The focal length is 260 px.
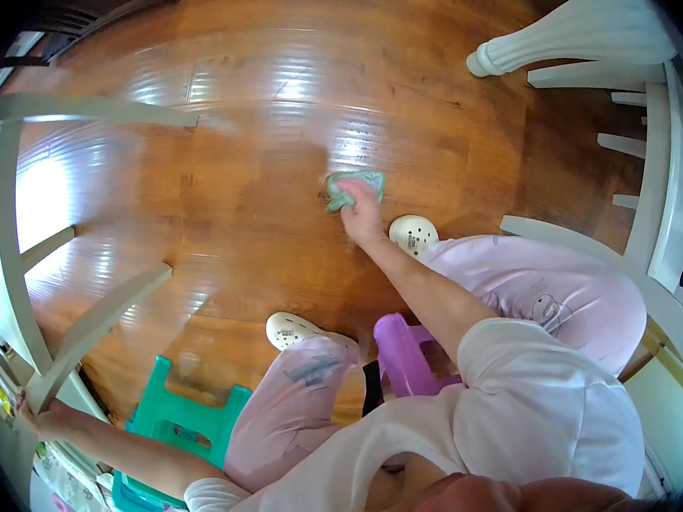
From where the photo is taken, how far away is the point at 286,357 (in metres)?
0.52

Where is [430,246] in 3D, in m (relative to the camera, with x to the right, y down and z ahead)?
(0.182, -0.020, 0.518)

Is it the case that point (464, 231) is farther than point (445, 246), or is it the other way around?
point (464, 231)

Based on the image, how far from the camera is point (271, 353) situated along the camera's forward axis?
66.0cm

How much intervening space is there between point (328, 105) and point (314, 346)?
1.679ft

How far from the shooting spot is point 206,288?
1.883ft

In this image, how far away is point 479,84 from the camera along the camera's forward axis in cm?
43.9

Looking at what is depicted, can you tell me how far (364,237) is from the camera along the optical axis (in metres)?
0.42

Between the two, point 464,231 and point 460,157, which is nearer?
point 460,157

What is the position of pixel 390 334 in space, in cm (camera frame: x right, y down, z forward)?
(11.5, 18.7, 59.7)

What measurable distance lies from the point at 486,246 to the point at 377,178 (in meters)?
0.24

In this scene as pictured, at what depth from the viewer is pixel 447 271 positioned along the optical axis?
460 millimetres

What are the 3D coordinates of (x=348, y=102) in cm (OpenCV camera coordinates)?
(1.1, -30.3, 45.3)

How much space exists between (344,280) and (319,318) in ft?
0.40

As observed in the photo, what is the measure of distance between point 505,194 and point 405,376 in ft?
1.60

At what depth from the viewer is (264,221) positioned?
0.53 m

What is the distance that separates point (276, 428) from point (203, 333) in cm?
45.3

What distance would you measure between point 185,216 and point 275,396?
0.42 meters

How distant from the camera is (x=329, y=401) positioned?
431 millimetres

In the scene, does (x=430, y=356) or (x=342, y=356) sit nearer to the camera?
(x=430, y=356)

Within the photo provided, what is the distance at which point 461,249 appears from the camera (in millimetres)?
450
